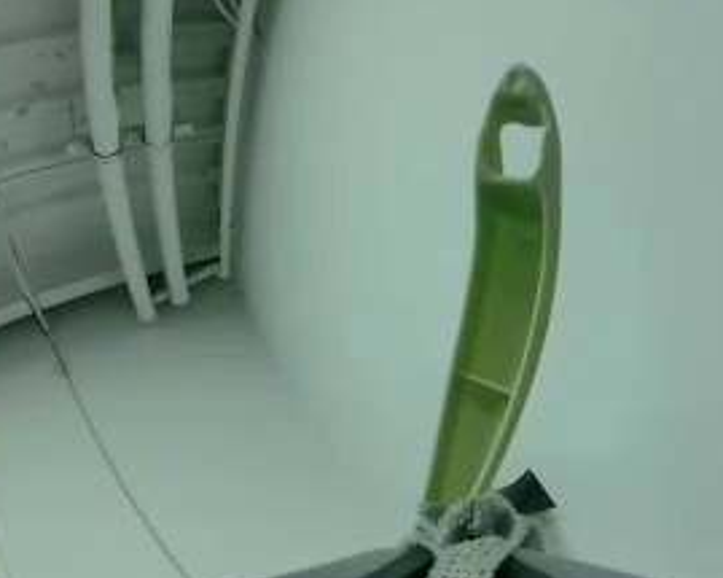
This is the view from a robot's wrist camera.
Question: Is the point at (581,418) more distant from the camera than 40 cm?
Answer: yes

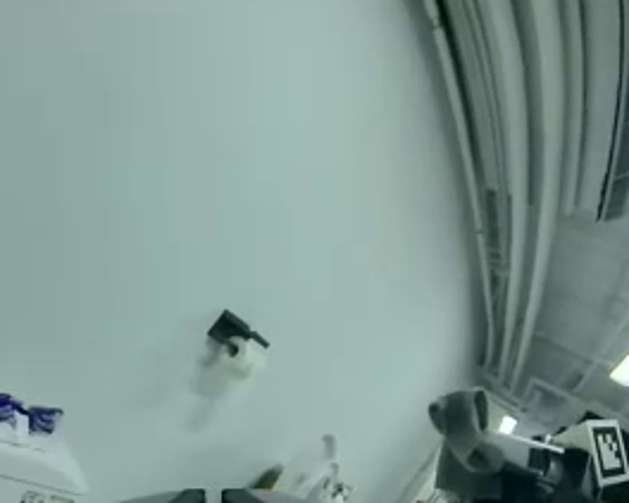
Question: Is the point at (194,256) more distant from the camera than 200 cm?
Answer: no

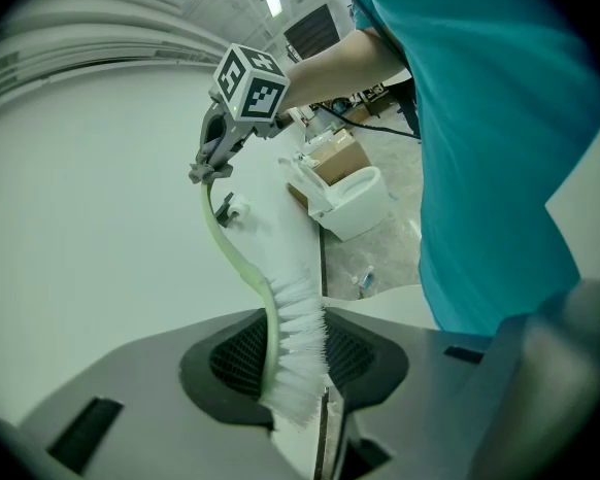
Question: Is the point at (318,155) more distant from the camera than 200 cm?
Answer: no

